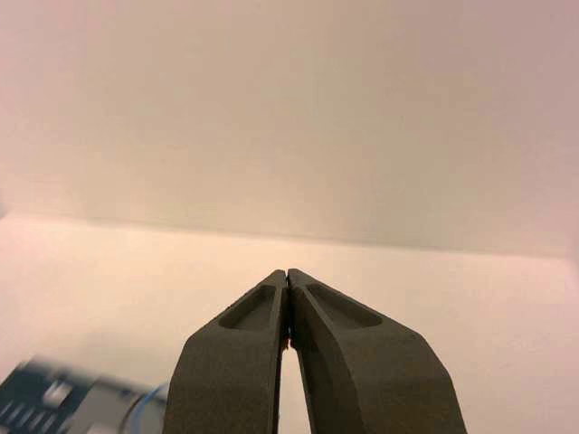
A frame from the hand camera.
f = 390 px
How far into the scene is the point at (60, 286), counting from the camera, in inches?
26.4in.
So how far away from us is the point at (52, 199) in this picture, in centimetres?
79.3cm.
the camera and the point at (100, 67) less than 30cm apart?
No.
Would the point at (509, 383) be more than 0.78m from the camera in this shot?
No.
